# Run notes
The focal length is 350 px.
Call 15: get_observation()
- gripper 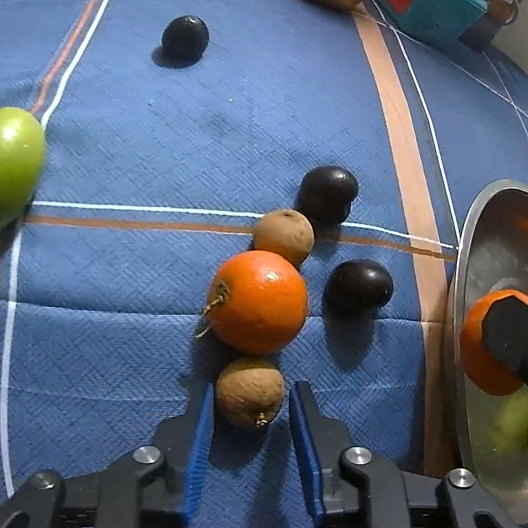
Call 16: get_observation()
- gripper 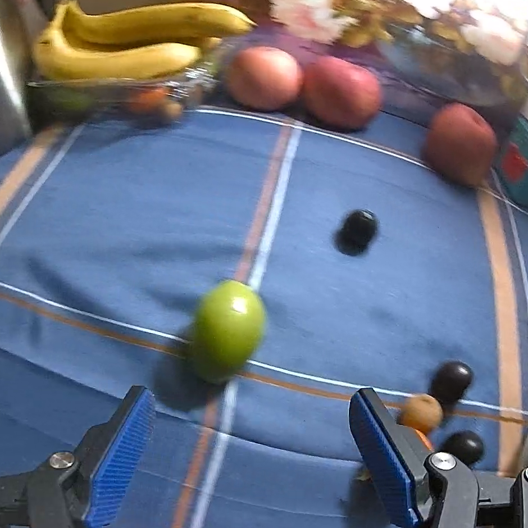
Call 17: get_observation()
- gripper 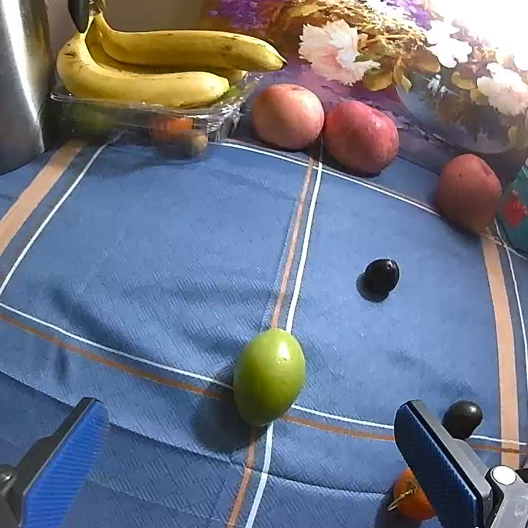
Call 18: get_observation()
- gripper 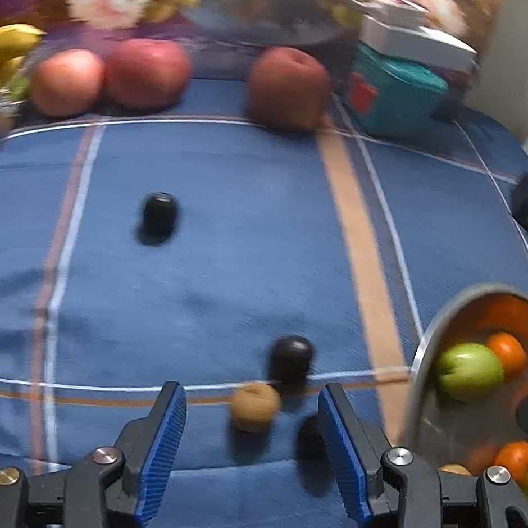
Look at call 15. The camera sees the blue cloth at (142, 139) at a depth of 14.1 cm.
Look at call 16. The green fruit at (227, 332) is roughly 3.7 cm across.
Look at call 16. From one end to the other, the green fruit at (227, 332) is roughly 5.4 cm.
